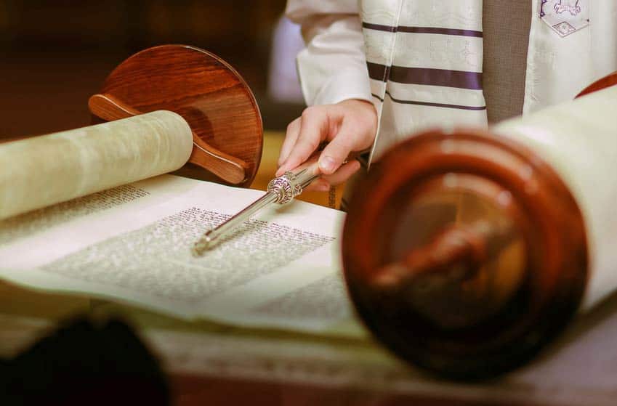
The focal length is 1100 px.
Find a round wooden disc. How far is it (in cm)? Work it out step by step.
Position in the image: (193, 99)
Endpoints: (126, 59), (261, 141)
Apparent size = √((261 - 126)² + (141 - 59)²) = 158 px
Actual size ≈ 20.1 cm
Distance from the camera = focal length · actual size / apparent size = 1100 · 20.1 / 158 = 139.9 cm
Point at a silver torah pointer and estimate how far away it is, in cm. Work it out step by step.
Position in the image: (272, 196)
Endpoints: (192, 251), (316, 165)
Apparent size = √((316 - 192)² + (251 - 165)²) = 151 px
Actual size ≈ 17.9 cm
Distance from the camera = focal length · actual size / apparent size = 1100 · 17.9 / 151 = 130.4 cm
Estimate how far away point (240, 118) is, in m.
1.39
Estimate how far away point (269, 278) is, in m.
1.11
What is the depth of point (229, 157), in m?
1.39
